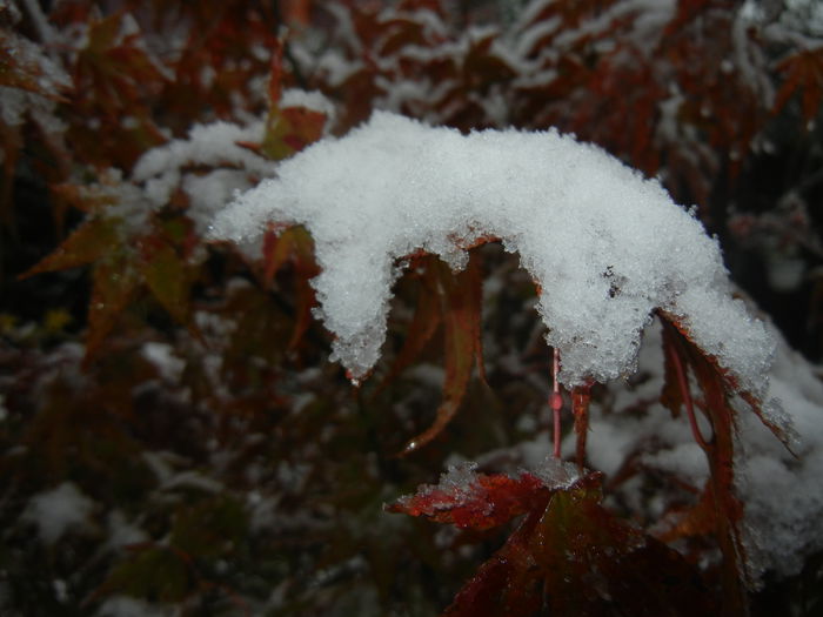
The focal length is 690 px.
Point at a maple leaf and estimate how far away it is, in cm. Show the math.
Position in the image: (557, 549)
Edge pixels: (402, 497), (715, 603)
Span in pixels = √((715 - 402)² + (603 - 497)²) = 330 px
Physical span ≈ 4.6 cm
Depth = focal length · physical span / span in pixels = 690 · 4.6 / 330 = 9.6 cm
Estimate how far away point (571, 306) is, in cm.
9.3
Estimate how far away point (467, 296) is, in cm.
11.6
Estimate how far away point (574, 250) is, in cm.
9.6
